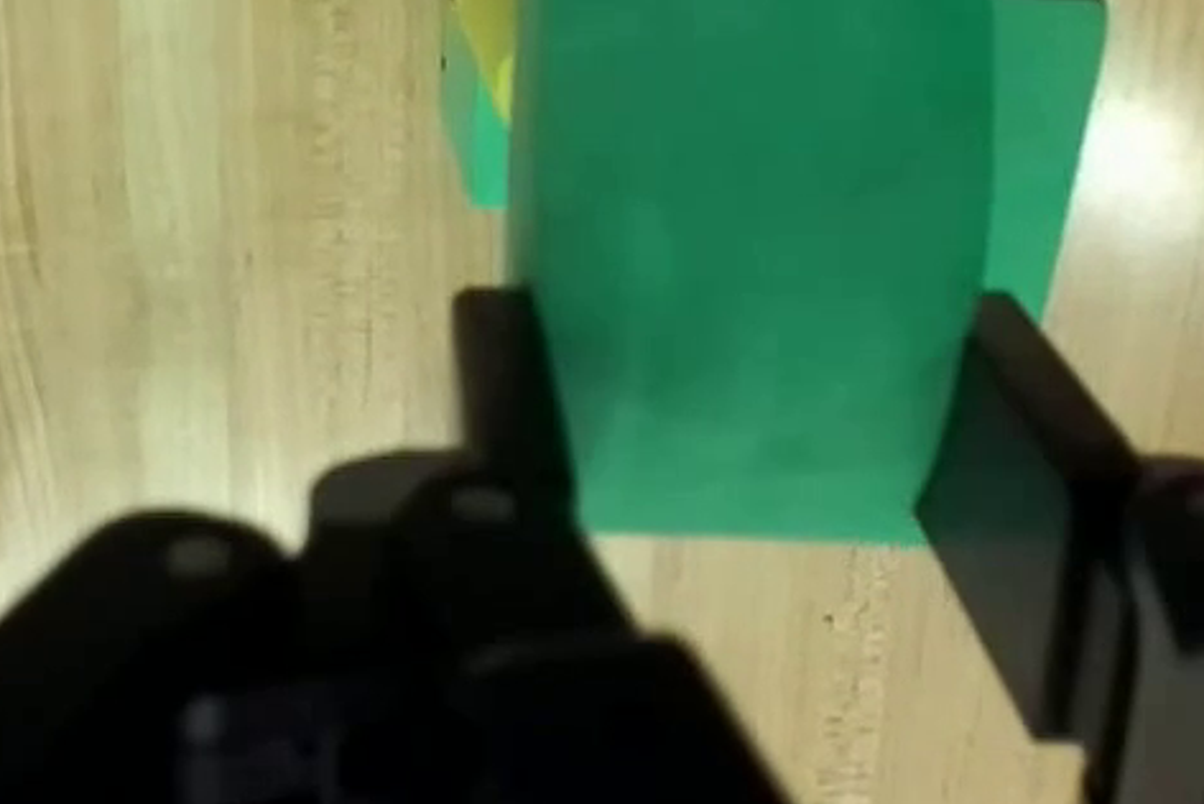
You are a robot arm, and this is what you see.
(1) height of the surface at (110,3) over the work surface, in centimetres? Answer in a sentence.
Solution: Measured up from the work surface, the surface at (110,3) is at 0.0 cm.
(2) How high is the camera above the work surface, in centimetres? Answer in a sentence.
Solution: The camera is 52.4 cm above the work surface.
